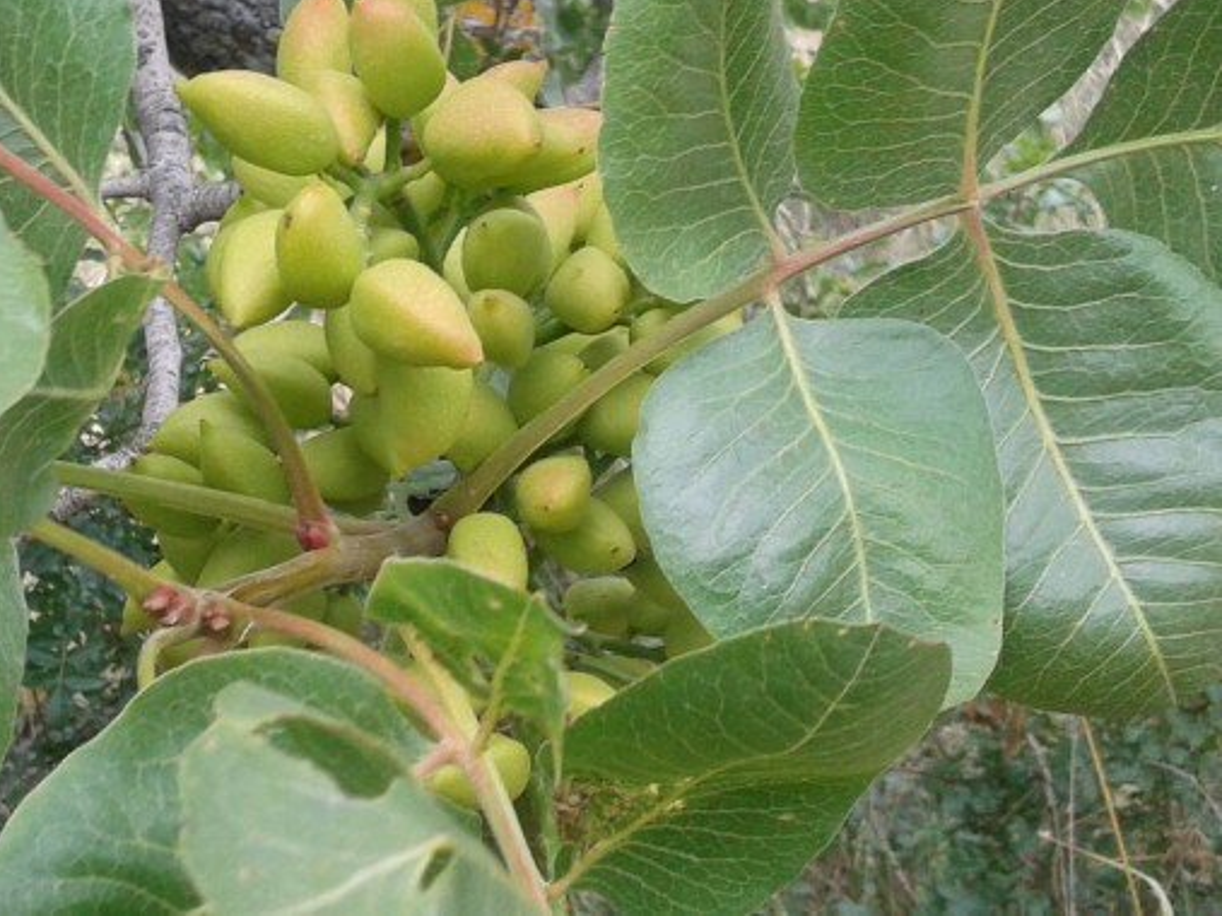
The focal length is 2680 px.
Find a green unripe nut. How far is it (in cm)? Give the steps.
Pixel: (263, 119)
Edges: (179, 83), (336, 153)
Size in pixels = √((336 - 179)² + (153 - 83)²) = 172 px
Actual size ≈ 2.2 cm
Distance = focal length × actual size / size in pixels = 2680 × 2.2 / 172 = 34.3 cm
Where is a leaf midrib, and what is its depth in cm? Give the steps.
Pixel: (1052, 437)
Edges: (960, 215), (1172, 702)
Size in pixels = √((1172 - 960)² + (702 - 215)²) = 531 px
Actual size ≈ 7.0 cm
Distance = focal length × actual size / size in pixels = 2680 × 7.0 / 531 = 35.3 cm
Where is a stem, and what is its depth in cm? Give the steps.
Pixel: (659, 348)
Edges: (432, 507), (958, 198)
Size in pixels = √((958 - 432)² + (507 - 198)²) = 610 px
Actual size ≈ 7.9 cm
Distance = focal length × actual size / size in pixels = 2680 × 7.9 / 610 = 34.7 cm
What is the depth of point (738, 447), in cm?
33.0
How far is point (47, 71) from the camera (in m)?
0.340
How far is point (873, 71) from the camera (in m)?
0.339
